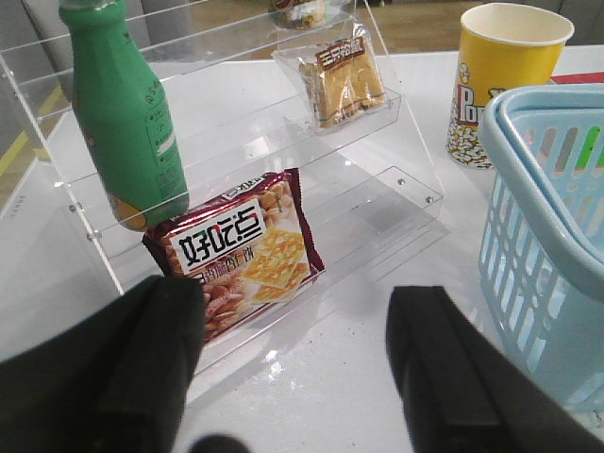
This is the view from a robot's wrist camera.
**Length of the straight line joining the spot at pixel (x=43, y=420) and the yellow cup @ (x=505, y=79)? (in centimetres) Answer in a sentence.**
The distance from the spot at pixel (x=43, y=420) to the yellow cup @ (x=505, y=79) is 54.9 centimeters.

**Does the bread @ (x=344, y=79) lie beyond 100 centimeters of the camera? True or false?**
False

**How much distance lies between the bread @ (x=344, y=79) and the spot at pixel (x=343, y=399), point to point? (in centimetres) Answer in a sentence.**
The estimated distance from the spot at pixel (x=343, y=399) to the bread @ (x=344, y=79) is 30.5 centimeters.

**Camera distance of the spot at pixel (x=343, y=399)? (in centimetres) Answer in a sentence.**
In this image, the depth of the spot at pixel (x=343, y=399) is roughly 38.5 centimeters.

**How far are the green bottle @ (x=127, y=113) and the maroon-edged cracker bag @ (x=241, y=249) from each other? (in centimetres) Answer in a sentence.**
The 3D distance between the green bottle @ (x=127, y=113) and the maroon-edged cracker bag @ (x=241, y=249) comes to 14.1 centimeters.

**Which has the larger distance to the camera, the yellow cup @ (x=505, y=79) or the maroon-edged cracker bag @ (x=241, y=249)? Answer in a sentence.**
Comparing how far the yellow cup @ (x=505, y=79) and the maroon-edged cracker bag @ (x=241, y=249) are from the camera, the farther is the yellow cup.

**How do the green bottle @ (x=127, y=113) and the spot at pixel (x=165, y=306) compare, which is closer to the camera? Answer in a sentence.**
Looking at the green bottle @ (x=127, y=113) and the spot at pixel (x=165, y=306), the camera sits closer to the spot at pixel (x=165, y=306).

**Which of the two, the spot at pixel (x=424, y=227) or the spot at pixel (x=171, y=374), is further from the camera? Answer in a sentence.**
Comparing the spot at pixel (x=171, y=374) and the spot at pixel (x=424, y=227), the more distant object is the spot at pixel (x=424, y=227).

